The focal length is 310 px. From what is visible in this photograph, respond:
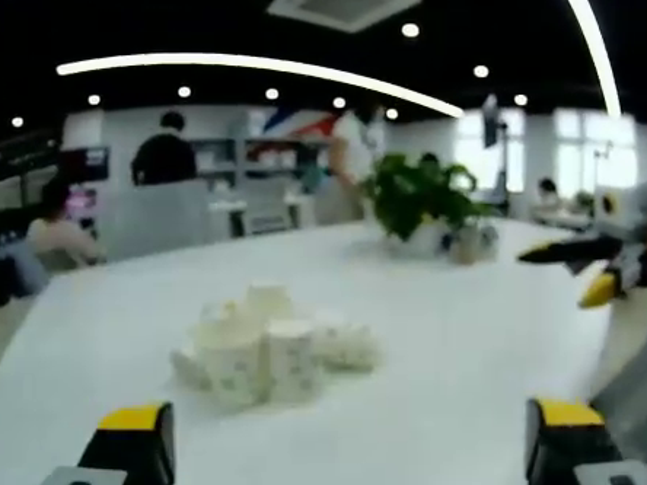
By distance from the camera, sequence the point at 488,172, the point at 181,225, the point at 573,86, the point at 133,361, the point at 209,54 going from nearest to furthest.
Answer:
the point at 133,361 → the point at 181,225 → the point at 209,54 → the point at 573,86 → the point at 488,172

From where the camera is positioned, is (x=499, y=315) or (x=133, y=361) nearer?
(x=133, y=361)

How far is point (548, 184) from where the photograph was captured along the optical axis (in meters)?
3.015

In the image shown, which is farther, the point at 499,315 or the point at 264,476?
the point at 499,315

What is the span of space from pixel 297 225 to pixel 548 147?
14.427 ft

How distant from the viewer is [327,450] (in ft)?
0.752

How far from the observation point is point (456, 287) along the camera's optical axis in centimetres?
62.6

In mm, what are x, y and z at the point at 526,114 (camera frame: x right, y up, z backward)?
(3521, 2378, -4307)

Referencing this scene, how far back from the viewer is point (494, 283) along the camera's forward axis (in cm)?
64.2

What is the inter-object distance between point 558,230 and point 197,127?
5.063 meters

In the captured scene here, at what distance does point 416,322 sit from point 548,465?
17.22 inches

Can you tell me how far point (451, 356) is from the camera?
369mm

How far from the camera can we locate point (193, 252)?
1023 mm

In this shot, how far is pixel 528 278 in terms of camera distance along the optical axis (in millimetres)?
667

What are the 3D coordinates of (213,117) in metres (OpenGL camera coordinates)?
(-1.884, 2.174, -4.802)

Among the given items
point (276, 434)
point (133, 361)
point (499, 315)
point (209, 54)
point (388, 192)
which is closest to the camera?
point (276, 434)

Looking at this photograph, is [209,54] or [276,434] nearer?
[276,434]

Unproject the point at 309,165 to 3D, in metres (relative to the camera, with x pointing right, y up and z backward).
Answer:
(-0.251, 1.384, -5.457)

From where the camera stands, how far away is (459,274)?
28.39 inches

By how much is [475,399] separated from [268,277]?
1.788ft

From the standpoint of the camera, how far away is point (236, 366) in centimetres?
27.1

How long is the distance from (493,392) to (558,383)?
3.87 inches

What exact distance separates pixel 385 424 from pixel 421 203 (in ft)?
2.120
